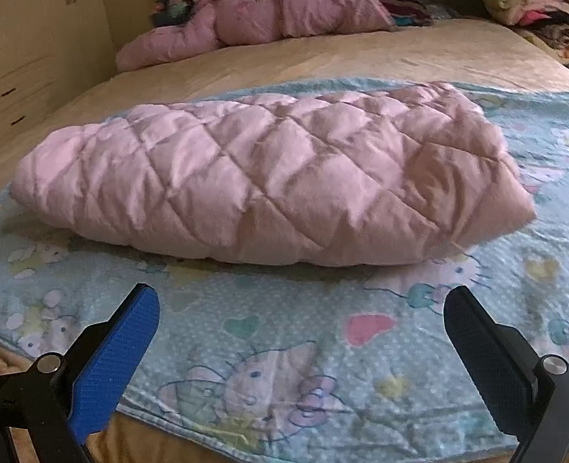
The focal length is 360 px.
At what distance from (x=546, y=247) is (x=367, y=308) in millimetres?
177

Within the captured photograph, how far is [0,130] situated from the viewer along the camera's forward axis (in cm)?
161.7

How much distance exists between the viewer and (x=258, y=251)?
291 mm

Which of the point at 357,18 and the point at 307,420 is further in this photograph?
the point at 357,18

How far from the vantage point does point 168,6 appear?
149.8 centimetres

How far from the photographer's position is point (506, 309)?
23.5 centimetres

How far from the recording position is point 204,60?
131.5cm

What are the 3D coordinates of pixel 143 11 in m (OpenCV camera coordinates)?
(-1.134, -1.661, 2.205)

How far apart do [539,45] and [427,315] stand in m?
1.553

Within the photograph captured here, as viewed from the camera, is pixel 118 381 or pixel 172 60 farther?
pixel 172 60

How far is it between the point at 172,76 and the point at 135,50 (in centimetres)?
51.9

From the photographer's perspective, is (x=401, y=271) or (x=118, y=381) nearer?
(x=118, y=381)

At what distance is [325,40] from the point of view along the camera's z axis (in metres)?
1.238

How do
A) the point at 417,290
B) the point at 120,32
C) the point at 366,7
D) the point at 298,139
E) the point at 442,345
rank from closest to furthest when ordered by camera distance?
the point at 442,345, the point at 417,290, the point at 298,139, the point at 366,7, the point at 120,32

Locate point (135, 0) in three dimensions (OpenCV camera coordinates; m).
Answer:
(-1.207, -1.750, 2.155)

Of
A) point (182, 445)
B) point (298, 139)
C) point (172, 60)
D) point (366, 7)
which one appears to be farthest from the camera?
point (172, 60)

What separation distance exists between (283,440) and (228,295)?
14.2 centimetres

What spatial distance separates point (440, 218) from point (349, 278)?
0.095 m

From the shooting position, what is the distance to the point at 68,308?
1.040ft

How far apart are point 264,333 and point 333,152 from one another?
6.39 inches

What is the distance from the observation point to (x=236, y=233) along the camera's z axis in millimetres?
291

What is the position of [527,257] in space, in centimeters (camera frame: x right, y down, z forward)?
(21.6, 3.0, 26.4)

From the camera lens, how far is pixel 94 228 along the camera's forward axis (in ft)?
1.110
